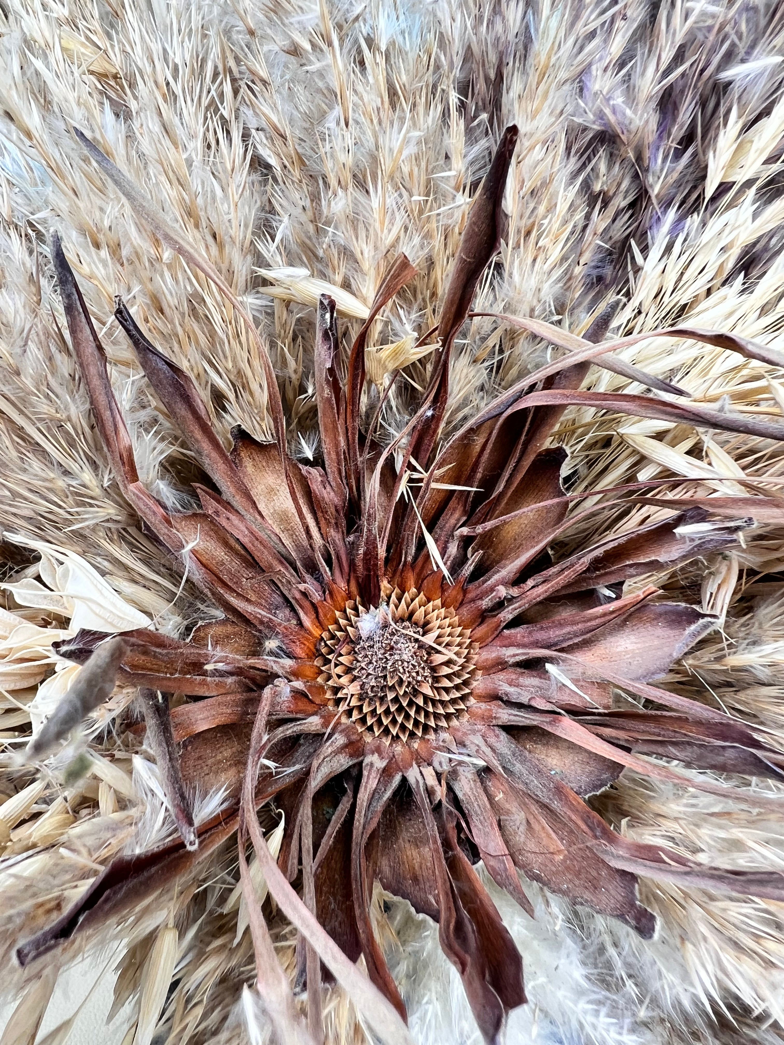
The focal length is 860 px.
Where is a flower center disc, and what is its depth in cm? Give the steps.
Location: (399, 666)
Endpoints: (320, 647), (470, 682)
Apparent size = √((470 - 320)² + (682 - 647)²) = 154 px
Actual size ≈ 2.6 cm
Depth = focal length · actual size / apparent size = 860 · 2.6 / 154 = 14.5 cm
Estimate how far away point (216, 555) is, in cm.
14.0
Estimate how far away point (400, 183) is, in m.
0.139
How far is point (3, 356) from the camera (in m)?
0.128
